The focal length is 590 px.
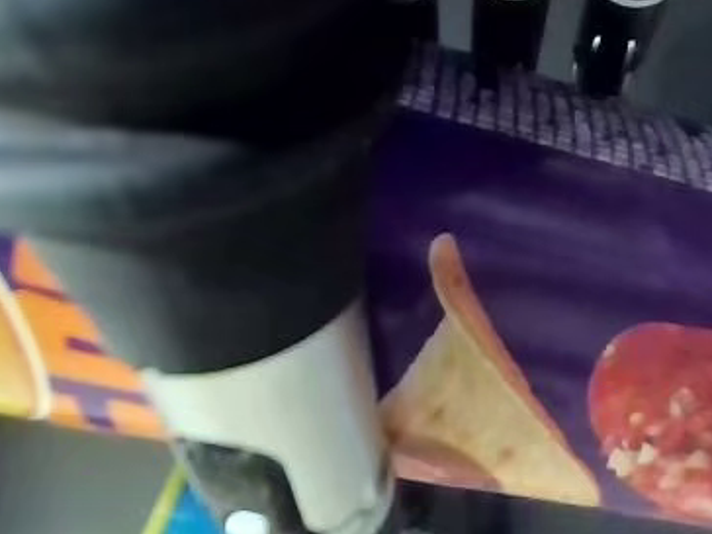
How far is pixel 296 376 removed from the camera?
0.071 m

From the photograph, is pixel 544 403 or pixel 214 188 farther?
pixel 544 403

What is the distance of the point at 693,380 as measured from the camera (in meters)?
0.089

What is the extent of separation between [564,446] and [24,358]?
0.081 m

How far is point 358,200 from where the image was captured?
0.217ft

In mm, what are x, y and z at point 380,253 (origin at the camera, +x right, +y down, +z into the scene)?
(4, -2, 86)

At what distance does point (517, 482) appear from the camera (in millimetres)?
97

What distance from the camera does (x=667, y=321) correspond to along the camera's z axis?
8.7 centimetres

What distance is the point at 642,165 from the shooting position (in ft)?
0.294

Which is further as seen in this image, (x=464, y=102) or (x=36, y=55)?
(x=464, y=102)

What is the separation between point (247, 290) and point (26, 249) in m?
0.036

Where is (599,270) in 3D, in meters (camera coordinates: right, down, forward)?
(0.036, 0.001, 0.085)

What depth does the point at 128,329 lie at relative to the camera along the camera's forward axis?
0.066 metres

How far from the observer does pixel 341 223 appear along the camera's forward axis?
0.064 metres

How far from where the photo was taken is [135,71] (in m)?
0.047

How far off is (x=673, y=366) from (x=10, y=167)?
90 mm

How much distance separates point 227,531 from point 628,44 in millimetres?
111

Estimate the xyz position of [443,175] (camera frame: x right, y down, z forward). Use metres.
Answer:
(0.013, -0.014, 0.085)

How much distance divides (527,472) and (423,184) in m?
0.050

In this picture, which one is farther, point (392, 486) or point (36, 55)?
point (392, 486)
